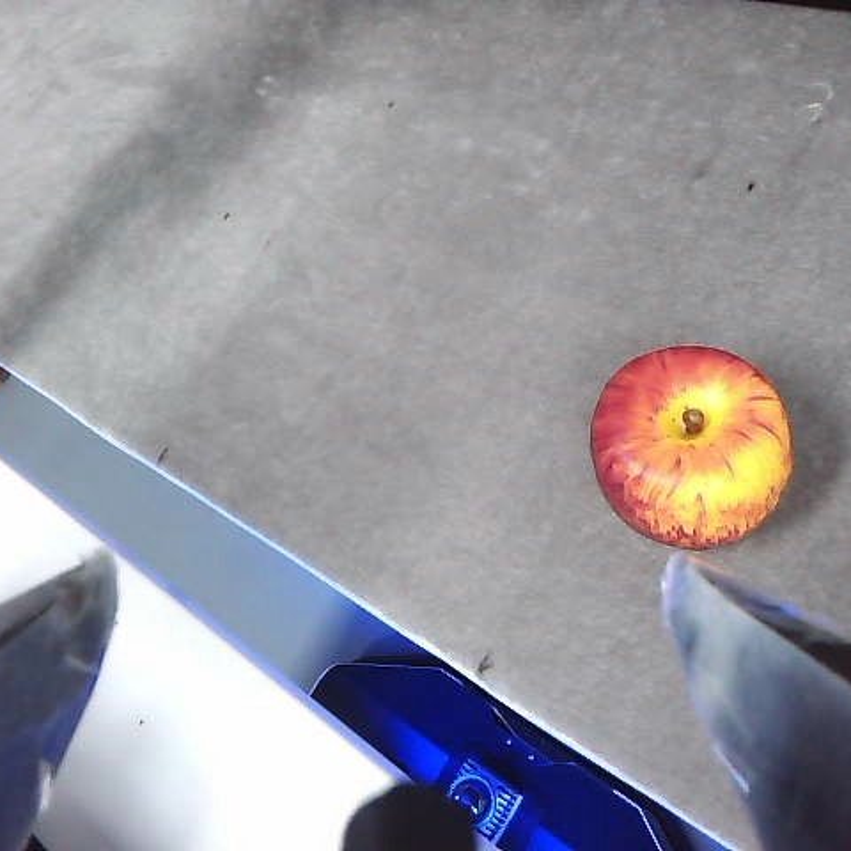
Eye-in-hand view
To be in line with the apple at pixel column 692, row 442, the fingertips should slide 10.2 cm right.
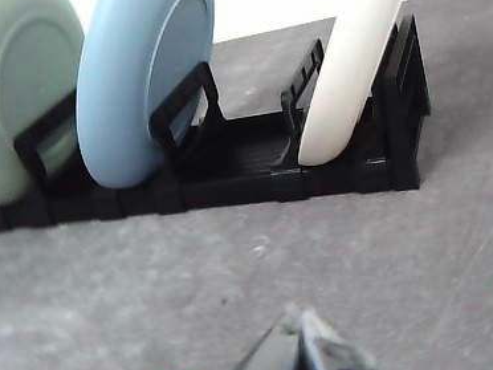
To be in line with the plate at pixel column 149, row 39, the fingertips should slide 9.6 cm left.
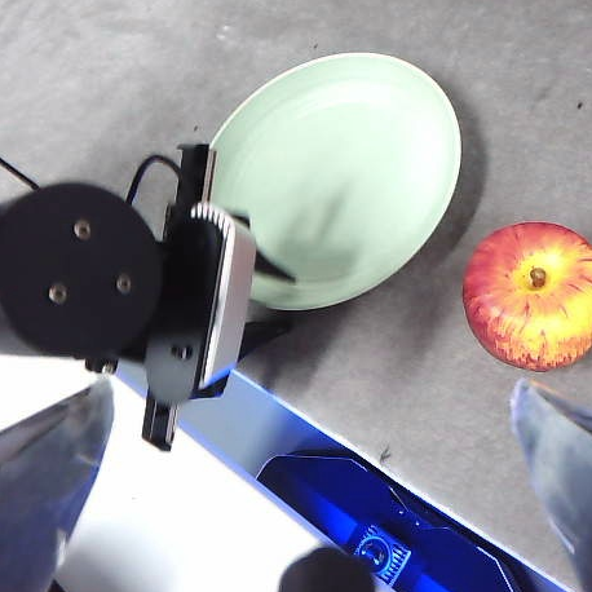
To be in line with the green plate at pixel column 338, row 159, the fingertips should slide 1.6 cm right.
